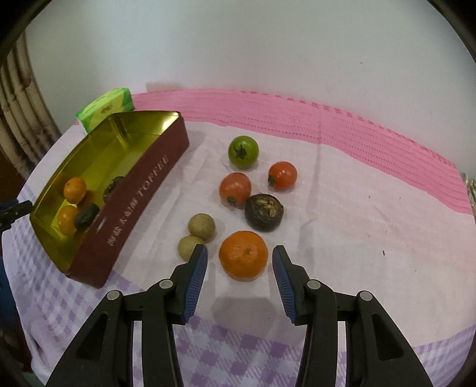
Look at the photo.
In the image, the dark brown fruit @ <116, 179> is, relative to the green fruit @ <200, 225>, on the left.
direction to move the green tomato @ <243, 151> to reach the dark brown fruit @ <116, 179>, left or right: left
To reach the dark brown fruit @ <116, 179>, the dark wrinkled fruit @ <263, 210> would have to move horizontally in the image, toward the left.
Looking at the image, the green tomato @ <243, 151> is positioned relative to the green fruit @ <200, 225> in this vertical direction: up.
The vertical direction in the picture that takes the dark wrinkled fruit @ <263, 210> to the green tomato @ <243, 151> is up.
